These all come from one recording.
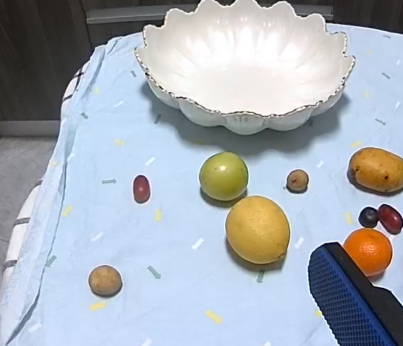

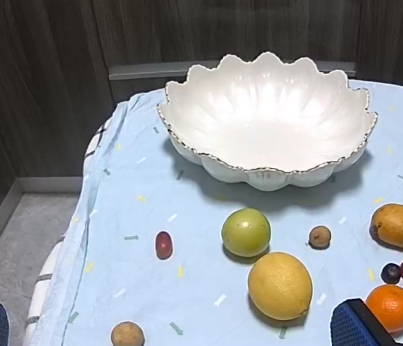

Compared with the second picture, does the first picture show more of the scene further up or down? Down.
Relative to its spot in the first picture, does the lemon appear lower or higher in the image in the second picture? Lower.
